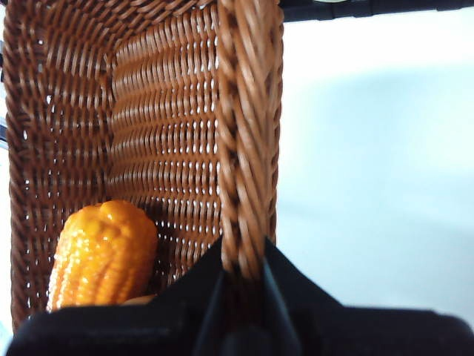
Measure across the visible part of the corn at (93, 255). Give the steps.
Physical size ≈ 5.1 cm
Edges: (56, 251), (153, 264)
Apparent size = √((153 − 56)² + (264 − 251)²) = 98 px
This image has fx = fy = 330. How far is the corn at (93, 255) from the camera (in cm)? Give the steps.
Depth = focal length × physical size / apparent size = 330 × 5.1 / 98 = 17.2 cm
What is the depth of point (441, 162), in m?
0.315
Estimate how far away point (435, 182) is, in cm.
31.1
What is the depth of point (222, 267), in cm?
10.1
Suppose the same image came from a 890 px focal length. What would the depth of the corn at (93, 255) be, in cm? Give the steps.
Depth = focal length × physical size / apparent size = 890 × 5.1 / 98 = 46.3 cm
